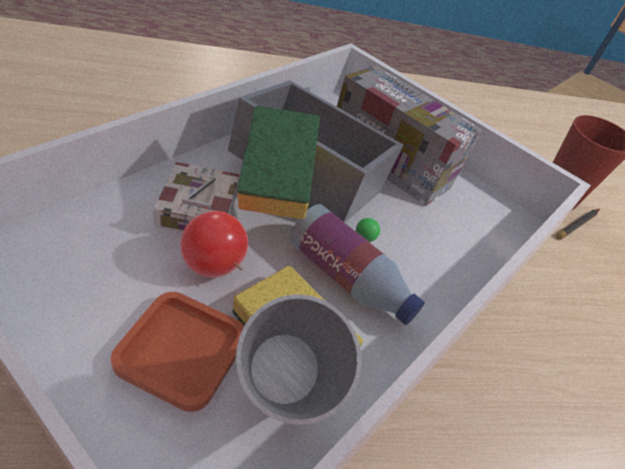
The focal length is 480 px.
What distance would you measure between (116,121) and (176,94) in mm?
204

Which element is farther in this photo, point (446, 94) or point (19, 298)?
point (446, 94)

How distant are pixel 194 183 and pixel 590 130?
0.531m

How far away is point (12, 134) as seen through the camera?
58.3 centimetres

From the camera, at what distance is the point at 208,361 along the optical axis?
16.60 inches

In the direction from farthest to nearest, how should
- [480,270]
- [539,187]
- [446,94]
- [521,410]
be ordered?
[446,94] > [539,187] > [480,270] > [521,410]

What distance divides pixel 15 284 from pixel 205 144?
0.283 m

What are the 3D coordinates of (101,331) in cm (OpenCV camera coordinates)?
(-18.6, 8.5, 42.7)

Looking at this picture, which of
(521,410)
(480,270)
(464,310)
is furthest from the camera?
(480,270)

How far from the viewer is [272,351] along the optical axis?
40.1cm

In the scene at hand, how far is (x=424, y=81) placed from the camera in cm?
87.1

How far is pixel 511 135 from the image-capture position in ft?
2.608

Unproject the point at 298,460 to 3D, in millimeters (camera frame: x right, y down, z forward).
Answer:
(-11, 178, 382)

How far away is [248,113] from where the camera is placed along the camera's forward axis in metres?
0.551

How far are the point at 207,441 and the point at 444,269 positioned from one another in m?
0.317

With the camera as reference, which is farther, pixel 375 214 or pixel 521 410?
pixel 375 214

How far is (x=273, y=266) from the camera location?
51.2 cm

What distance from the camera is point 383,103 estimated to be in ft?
1.964

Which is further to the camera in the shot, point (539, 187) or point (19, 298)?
point (539, 187)

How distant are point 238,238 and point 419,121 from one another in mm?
269

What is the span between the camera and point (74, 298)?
1.456ft

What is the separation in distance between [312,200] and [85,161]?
0.247 m

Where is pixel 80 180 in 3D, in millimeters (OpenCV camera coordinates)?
(-250, -58, 520)
